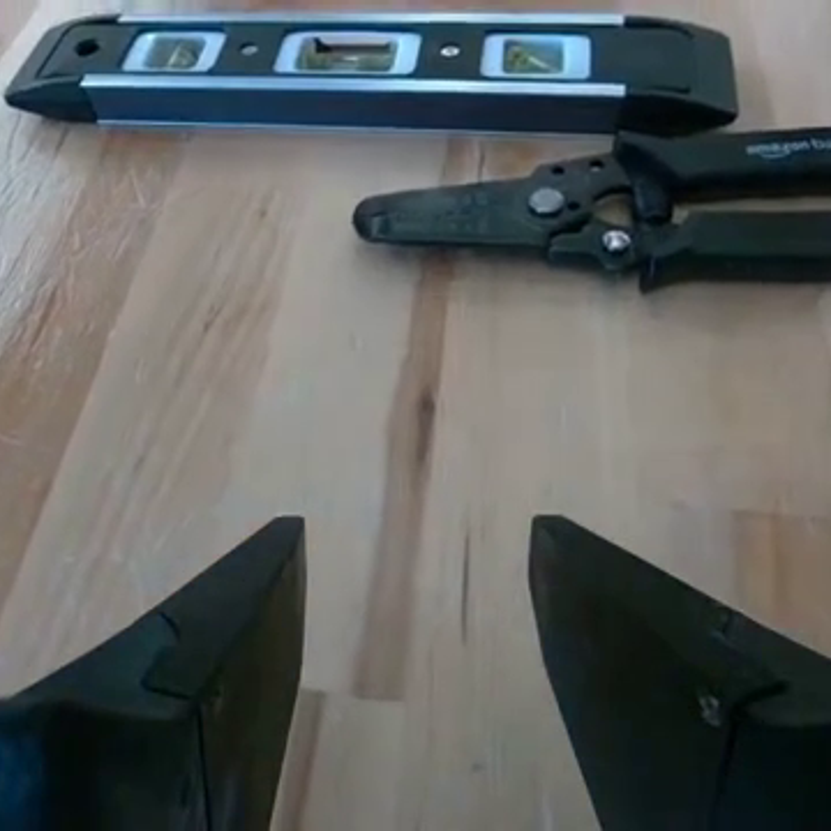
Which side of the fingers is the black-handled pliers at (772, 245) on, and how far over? 9.0 cm to the right
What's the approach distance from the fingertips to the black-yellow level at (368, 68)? 15.6 cm
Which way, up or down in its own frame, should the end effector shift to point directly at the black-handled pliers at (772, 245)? up
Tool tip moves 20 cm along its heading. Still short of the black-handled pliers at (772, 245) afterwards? no
